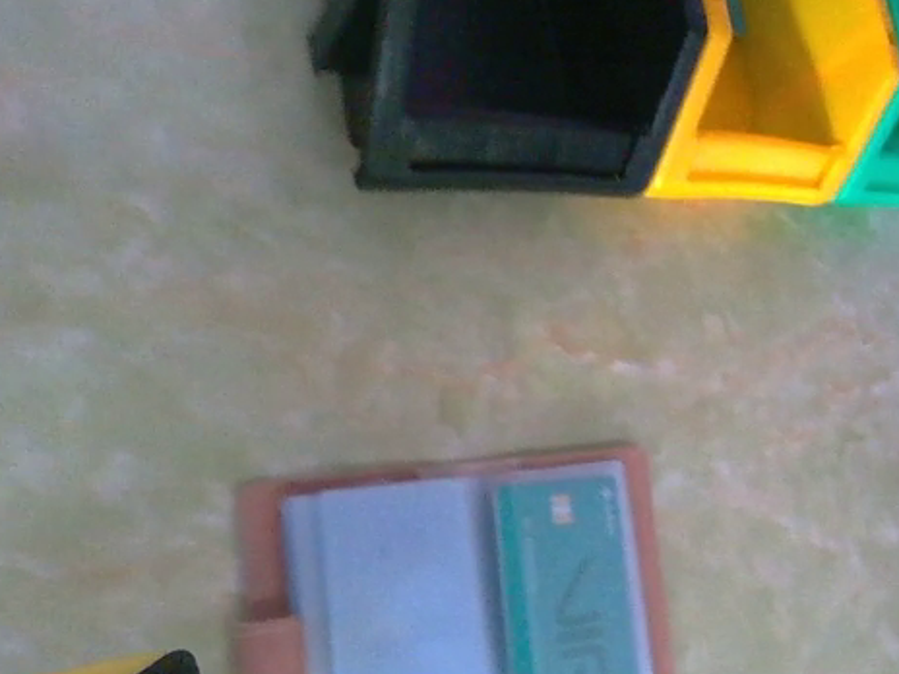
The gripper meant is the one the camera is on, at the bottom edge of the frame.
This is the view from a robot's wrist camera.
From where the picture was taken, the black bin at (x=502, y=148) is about 26 centimeters away.
